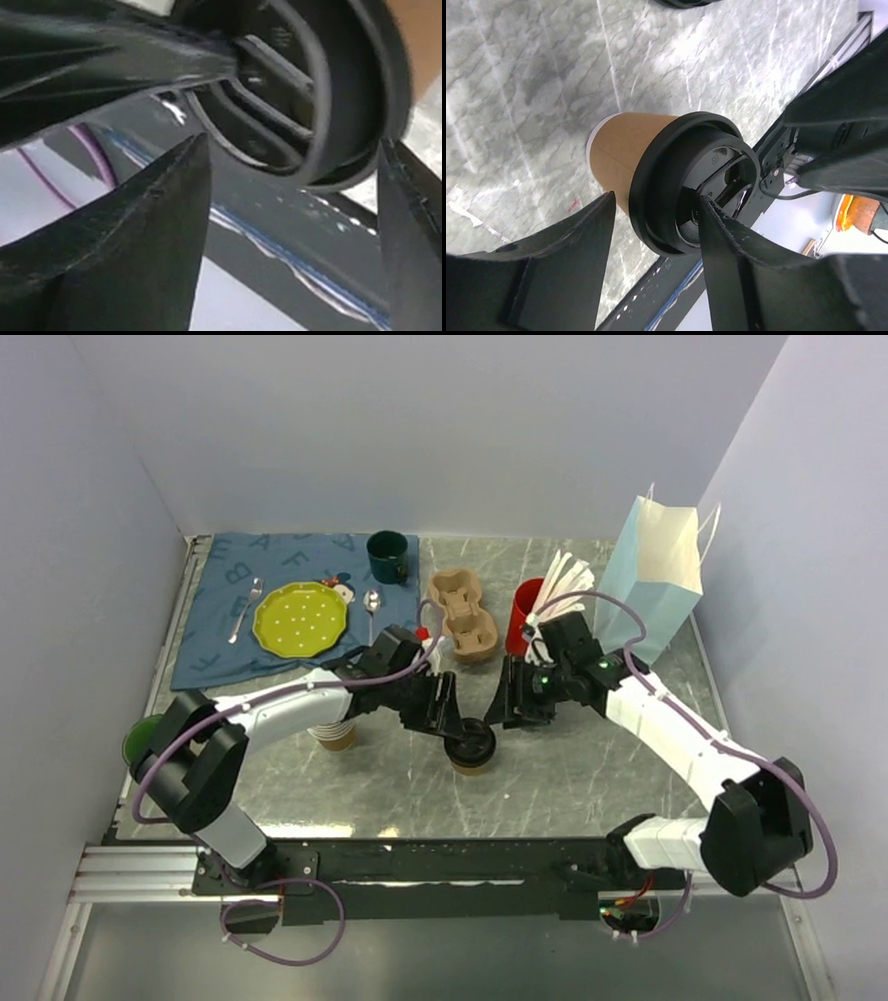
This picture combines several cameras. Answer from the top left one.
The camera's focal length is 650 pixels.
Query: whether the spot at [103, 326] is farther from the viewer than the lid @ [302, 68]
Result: no
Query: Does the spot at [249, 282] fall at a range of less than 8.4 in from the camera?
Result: no
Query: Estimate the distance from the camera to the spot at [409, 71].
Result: roughly 6.8 in
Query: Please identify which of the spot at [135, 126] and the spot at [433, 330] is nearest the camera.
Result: the spot at [433, 330]
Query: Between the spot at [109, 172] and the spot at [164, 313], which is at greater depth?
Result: the spot at [109, 172]
